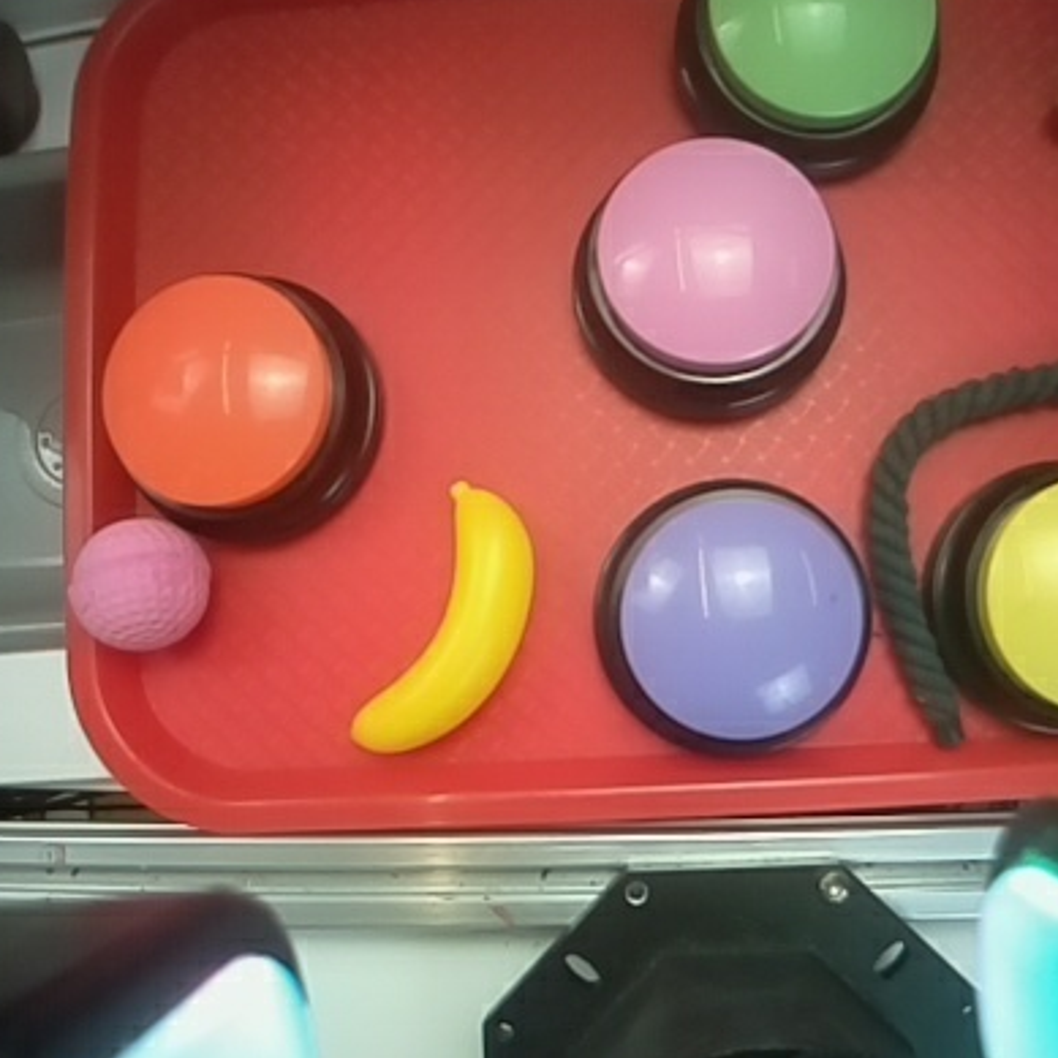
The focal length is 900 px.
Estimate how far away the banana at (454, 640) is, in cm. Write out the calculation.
Physical size ≈ 8.6 cm
Edges: (407, 752), (511, 507)
Size in pixels = √((511 − 407)² + (752 − 507)²) = 266 px
Depth = focal length × physical size / size in pixels = 900 × 8.6 / 266 = 29.1 cm
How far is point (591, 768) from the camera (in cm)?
29.8
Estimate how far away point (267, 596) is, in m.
0.30
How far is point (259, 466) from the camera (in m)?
0.27
